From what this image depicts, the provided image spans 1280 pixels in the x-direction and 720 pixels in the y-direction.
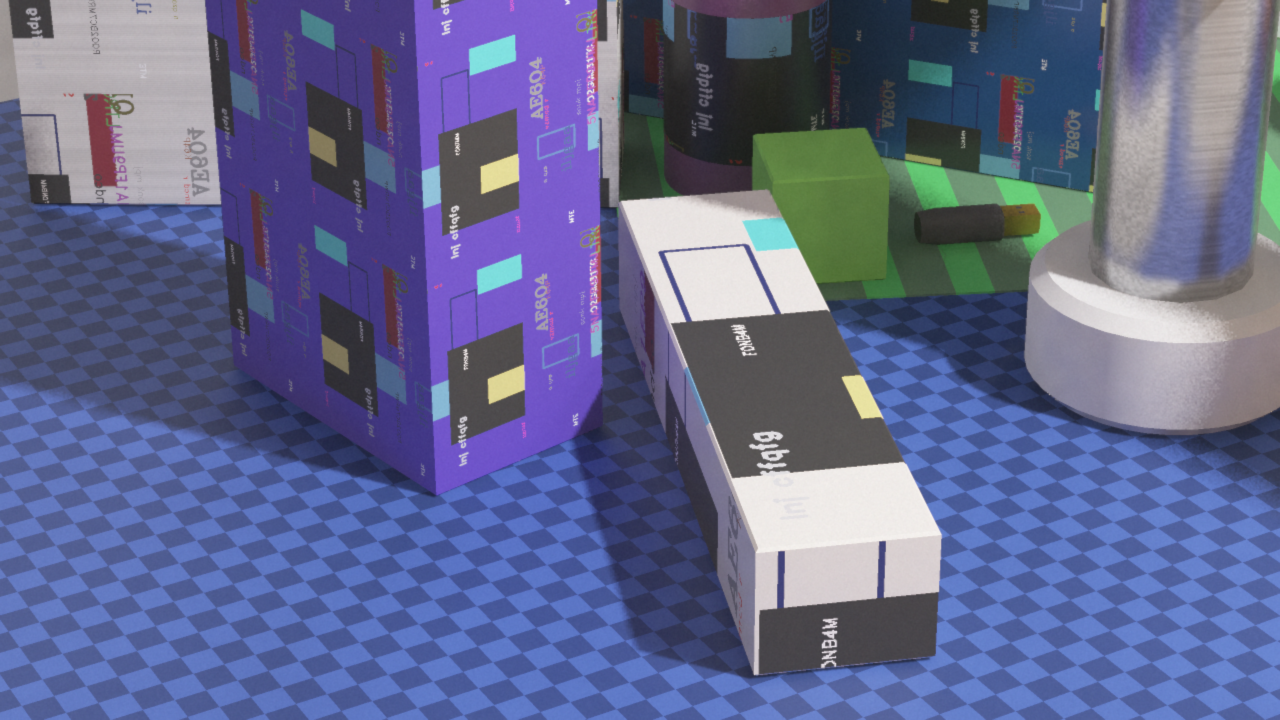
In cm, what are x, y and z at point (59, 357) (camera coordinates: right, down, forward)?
(-17.0, -0.1, 88.2)

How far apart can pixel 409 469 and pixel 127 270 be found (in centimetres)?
16.1

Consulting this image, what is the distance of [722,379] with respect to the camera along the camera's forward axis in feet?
2.593

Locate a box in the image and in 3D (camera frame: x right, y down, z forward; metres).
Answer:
(776, 437), at (0.035, 0.020, 0.763)

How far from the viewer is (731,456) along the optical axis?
75.5cm

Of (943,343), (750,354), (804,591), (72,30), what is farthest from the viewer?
(72,30)

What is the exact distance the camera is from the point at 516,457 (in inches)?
32.48

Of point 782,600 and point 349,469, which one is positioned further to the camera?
point 349,469

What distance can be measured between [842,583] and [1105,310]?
14.7cm

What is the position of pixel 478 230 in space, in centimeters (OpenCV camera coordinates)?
(-4.2, -3.4, 78.5)

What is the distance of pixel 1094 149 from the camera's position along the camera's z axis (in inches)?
38.08

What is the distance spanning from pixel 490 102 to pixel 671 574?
0.130 metres

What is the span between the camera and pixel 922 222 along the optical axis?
3.073 feet

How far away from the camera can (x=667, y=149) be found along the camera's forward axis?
978 mm

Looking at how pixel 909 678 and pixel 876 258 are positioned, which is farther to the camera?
pixel 876 258

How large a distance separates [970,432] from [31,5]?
0.326m

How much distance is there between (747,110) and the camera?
37.41 inches

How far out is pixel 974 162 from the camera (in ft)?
3.238
